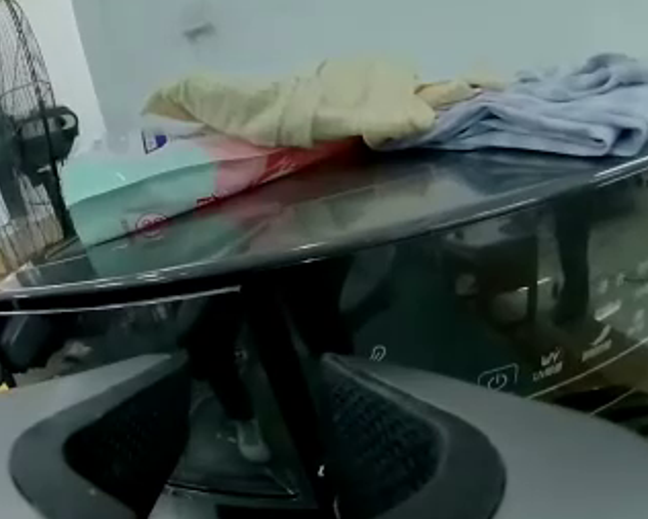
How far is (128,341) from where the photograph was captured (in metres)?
0.12

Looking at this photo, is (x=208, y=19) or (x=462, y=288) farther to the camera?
(x=208, y=19)

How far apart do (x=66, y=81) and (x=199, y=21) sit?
0.80 m

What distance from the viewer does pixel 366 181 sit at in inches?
6.27

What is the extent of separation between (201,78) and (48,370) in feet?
0.66

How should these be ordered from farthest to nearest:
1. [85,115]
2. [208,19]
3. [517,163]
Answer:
1. [85,115]
2. [208,19]
3. [517,163]

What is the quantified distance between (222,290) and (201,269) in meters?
0.01

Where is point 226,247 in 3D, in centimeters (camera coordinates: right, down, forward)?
(-3.9, -0.4, 12.1)

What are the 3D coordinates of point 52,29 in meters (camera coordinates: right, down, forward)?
(-1.150, -0.979, 0.786)

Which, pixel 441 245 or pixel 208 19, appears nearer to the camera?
pixel 441 245

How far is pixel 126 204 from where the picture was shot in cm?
17.6

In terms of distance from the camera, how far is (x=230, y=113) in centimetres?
18.5

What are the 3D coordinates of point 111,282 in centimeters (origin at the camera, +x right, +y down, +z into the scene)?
(-8.9, 1.2, 11.4)

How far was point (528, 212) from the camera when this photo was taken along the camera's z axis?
0.11 metres

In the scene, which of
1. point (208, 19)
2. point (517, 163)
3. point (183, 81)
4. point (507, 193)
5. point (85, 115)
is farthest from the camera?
point (85, 115)

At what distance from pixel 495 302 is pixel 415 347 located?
1.39 inches

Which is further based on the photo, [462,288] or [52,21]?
[52,21]

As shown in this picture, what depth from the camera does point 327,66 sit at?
246 mm

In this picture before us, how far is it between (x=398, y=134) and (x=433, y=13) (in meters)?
0.80

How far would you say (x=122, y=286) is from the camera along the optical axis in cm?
11.3

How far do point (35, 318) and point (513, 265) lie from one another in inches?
8.45

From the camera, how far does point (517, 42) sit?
0.72 meters

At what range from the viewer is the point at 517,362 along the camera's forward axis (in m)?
0.13
